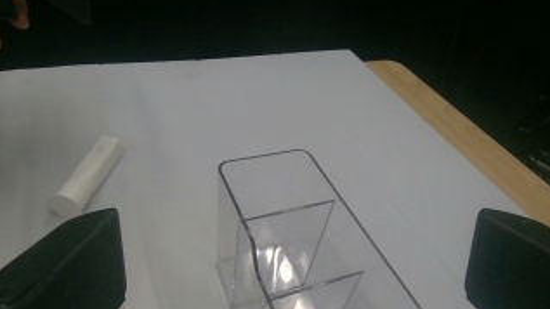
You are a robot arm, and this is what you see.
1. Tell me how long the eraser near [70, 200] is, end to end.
3.4 inches
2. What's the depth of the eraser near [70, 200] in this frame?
11.7 inches
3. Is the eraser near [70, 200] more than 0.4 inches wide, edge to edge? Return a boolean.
true
